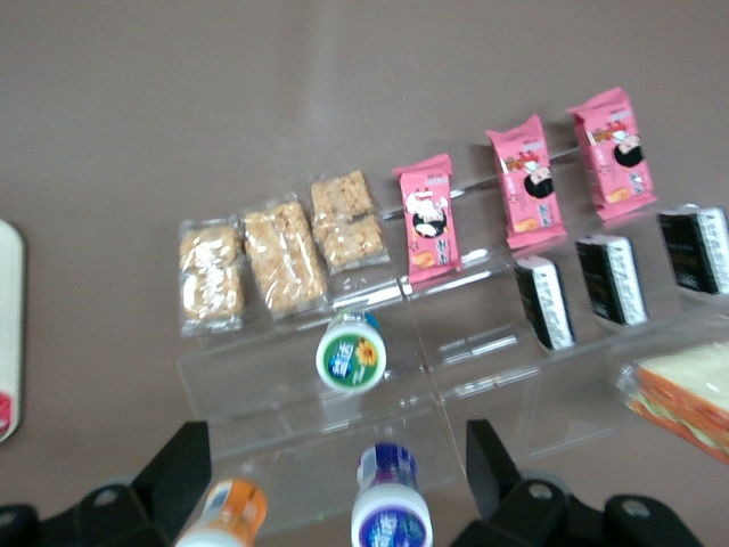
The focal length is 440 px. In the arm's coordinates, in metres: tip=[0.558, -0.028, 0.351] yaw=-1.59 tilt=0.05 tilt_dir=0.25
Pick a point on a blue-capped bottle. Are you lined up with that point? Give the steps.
Blue-capped bottle: pixel (391, 515)
Where the gripper would land: (361, 321)
Error right in the picture ≈ 0.019 m
Error up in the picture ≈ -0.118 m
Picture right, in the arm's axes = (cos(yaw), sin(yaw)) = (cos(-1.59), sin(-1.59)) = (-0.019, -1.000)
Picture up, in the arm's axes = (-sin(yaw), cos(yaw)) = (1.000, -0.019)
Move = error right · picture right + error up · picture up = 0.019 · (-0.019, -1.000) + (-0.118) · (1.000, -0.019) = (-0.118, -0.017) m
Target = tip + move = (0.558, -0.028) + (-0.118, -0.017) = (0.440, -0.045) m
Distance to move = √((-0.118)² + (-0.017)²) = 0.119 m
Lined up (within 0.02 m)? 0.119 ≥ 0.02, so no
